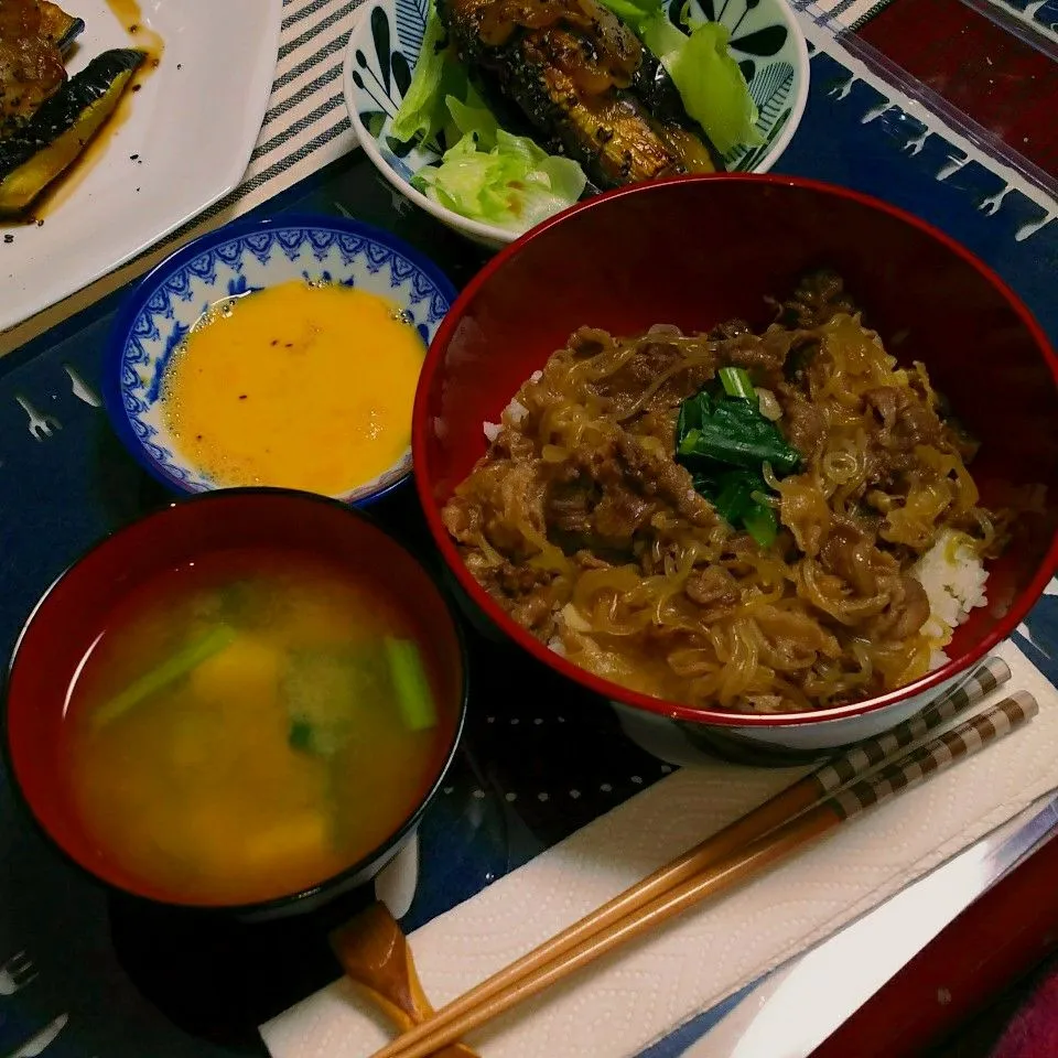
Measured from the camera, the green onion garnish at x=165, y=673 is 0.346 m away.
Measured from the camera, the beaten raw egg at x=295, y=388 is 0.419 m away.
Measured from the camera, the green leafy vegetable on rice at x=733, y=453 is 0.365 m away.
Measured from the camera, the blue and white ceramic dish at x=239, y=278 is 0.429 m away.
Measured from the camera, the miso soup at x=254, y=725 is 0.342 m away.
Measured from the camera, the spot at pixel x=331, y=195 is 0.469 m away.
